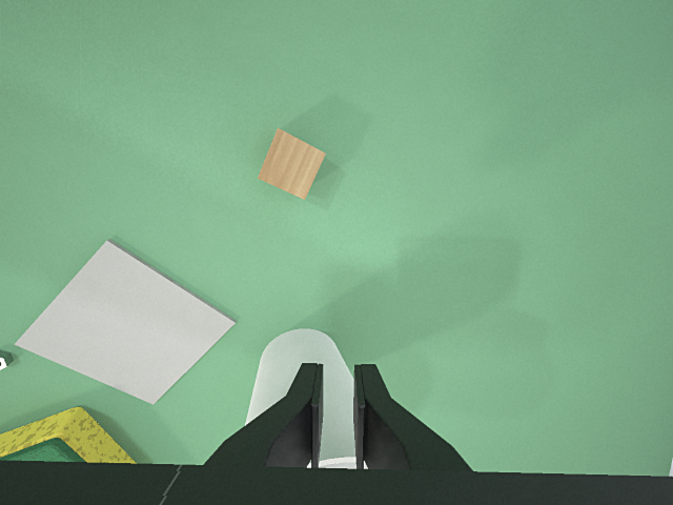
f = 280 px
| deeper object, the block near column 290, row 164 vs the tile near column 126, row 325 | tile |
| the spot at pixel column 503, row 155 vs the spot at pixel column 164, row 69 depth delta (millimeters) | 52 |
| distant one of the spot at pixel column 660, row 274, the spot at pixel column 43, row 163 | spot at pixel column 660, row 274 |
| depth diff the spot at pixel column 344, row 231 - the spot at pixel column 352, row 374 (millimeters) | -45 |
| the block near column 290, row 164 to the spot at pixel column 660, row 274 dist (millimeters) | 351 |
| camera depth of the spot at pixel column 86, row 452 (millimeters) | 172 |
